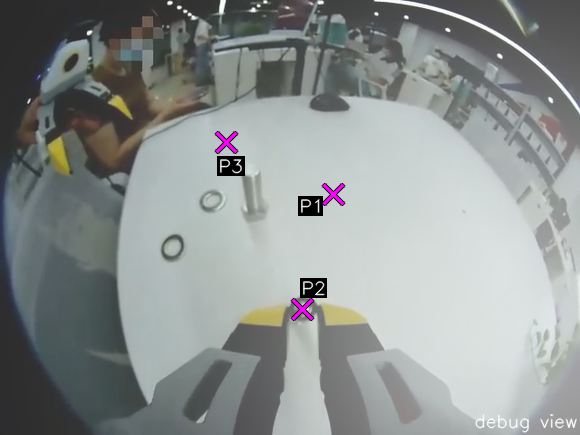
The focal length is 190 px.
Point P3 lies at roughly 0.314 m from the camera.
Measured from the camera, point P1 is 0.266 m away.
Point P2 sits 0.121 m from the camera.
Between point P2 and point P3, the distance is 0.310 m.
